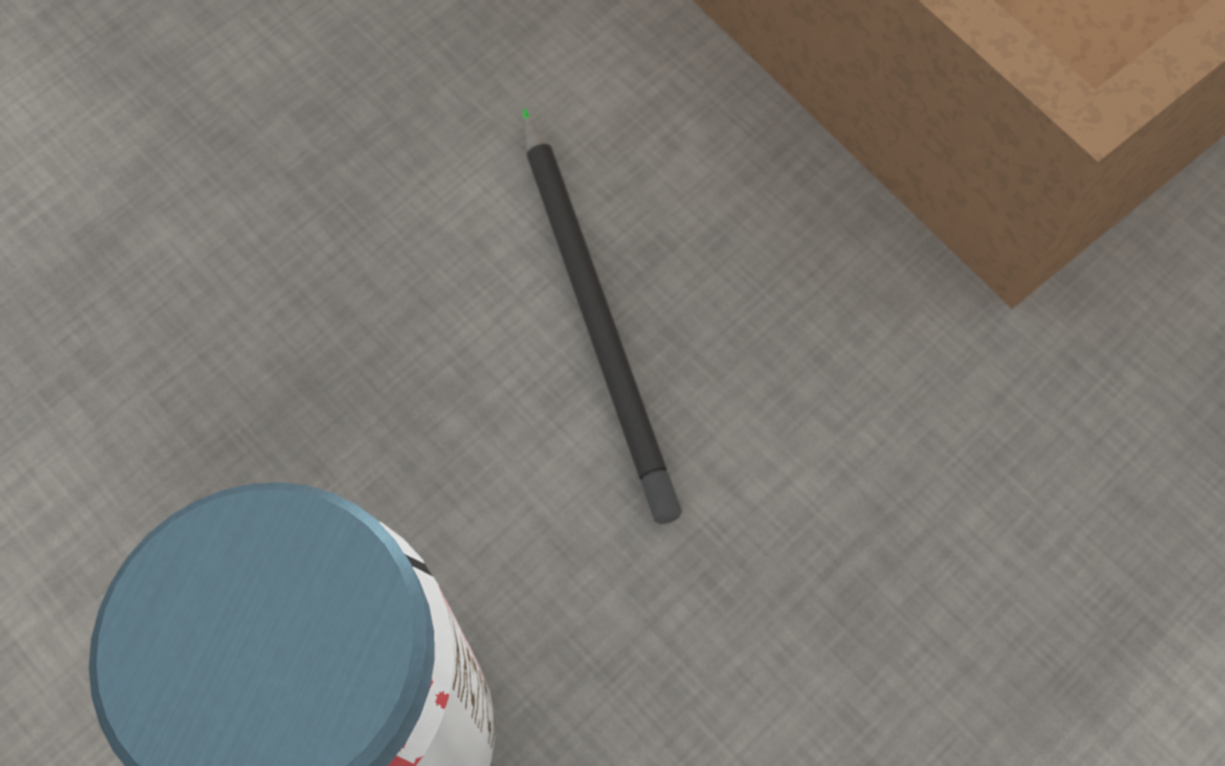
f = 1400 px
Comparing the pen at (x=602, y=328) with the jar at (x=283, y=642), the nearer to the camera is the jar.
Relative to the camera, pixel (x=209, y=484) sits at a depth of 360 millimeters.
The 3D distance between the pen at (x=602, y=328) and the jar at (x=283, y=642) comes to 154 millimeters.
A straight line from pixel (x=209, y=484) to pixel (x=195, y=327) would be 45 millimeters long.
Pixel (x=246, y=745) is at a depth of 228 millimeters.
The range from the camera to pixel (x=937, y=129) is 351 millimeters.
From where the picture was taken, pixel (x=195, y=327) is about 376 millimeters away.
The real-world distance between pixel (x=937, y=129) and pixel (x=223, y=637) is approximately 214 millimeters.
